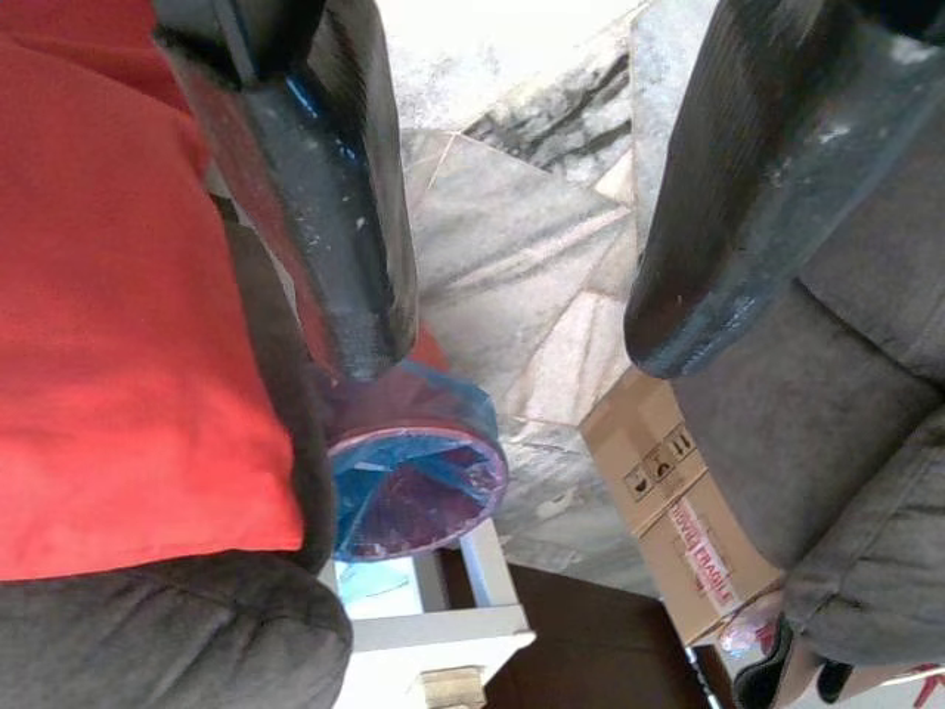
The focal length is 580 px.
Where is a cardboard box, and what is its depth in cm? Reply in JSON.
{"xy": [706, 569], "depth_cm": 86.0}
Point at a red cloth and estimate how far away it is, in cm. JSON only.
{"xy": [145, 451], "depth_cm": 23.2}
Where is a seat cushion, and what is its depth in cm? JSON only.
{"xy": [238, 628], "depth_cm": 27.7}
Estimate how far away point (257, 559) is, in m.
0.308
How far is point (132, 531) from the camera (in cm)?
23.9
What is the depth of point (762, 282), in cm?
6.9
